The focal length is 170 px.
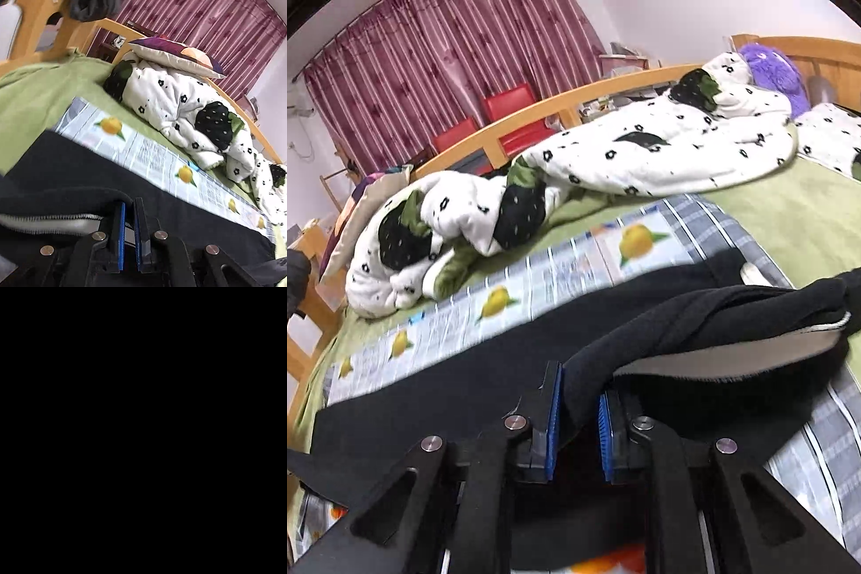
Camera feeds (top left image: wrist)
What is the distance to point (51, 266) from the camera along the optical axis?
0.05 m

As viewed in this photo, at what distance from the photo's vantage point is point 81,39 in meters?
0.69

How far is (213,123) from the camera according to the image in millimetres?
525

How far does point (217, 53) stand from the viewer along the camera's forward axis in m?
1.86

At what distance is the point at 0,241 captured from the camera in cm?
11.3

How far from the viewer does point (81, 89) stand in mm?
501

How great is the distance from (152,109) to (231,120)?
287 millimetres

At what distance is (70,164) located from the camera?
256 millimetres

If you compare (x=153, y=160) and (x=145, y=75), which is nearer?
(x=153, y=160)

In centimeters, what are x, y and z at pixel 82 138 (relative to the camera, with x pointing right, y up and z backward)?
(-12.9, 1.3, -33.6)

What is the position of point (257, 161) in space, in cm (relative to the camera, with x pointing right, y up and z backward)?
(55.0, -6.8, -66.4)

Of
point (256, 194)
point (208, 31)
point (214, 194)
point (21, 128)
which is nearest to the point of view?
point (21, 128)

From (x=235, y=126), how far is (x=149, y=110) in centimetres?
31.2

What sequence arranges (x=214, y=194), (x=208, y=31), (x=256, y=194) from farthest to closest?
(x=208, y=31) > (x=256, y=194) > (x=214, y=194)

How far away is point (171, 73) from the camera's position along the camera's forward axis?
545 millimetres

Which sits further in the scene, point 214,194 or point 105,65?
point 105,65

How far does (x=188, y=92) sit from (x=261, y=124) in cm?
204.7

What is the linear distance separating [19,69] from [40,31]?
14.2 cm

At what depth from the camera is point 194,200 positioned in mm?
403

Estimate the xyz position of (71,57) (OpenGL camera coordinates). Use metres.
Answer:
(-0.322, 0.411, -0.649)

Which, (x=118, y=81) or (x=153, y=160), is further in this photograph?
(x=118, y=81)

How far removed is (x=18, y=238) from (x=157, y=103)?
49.6 centimetres

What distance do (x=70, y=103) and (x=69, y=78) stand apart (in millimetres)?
193
